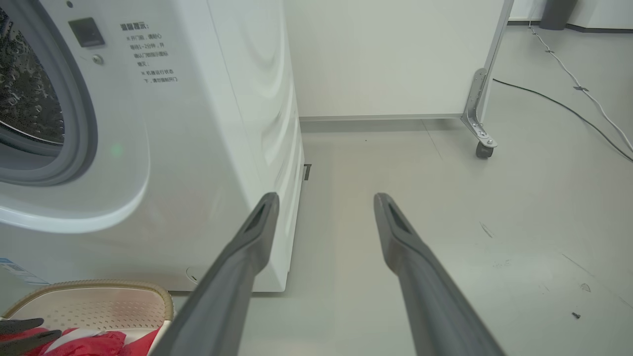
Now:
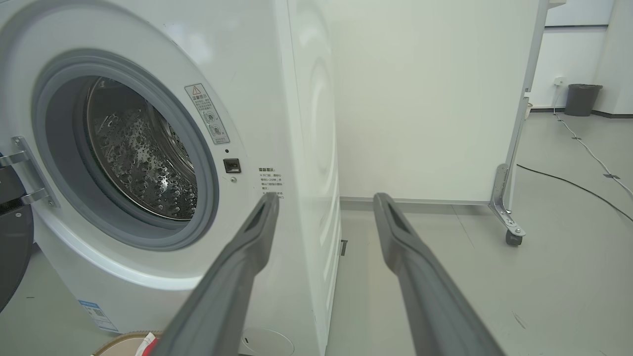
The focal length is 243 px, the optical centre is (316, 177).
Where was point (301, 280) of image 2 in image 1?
[238, 205]
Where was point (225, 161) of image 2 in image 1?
[74, 25]
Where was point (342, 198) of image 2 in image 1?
[303, 117]
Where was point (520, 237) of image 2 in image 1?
[491, 149]
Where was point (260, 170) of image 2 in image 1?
[124, 28]
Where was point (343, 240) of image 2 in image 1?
[306, 164]
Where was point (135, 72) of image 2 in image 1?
out of view
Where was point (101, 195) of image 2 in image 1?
out of view
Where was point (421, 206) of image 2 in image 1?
[390, 124]
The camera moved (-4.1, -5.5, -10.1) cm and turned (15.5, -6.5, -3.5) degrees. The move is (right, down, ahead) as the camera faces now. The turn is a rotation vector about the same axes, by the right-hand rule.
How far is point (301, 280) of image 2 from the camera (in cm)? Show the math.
Same point in image 1: (238, 205)
Lens distortion: small
With the camera's turn undone = (238, 205) rotated by (-15.5, 6.5, 3.5) degrees = (260, 269)
Shift in x = 260 - 301 = -41 px
Pixels from centre = 260 - 316 = -56 px
Depth = (focal length * move right - pixels from centre * move ahead) / shift = (243 * (-4.1) - (-56) * (-10.1)) / (-41) = (-996.3 - 565.6) / (-41) = -1561.9 / (-41) = 38.1 cm
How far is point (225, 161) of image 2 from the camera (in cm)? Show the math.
Same point in image 1: (74, 25)
Lens distortion: too large to triangulate
Estimated depth: about 32.7 cm
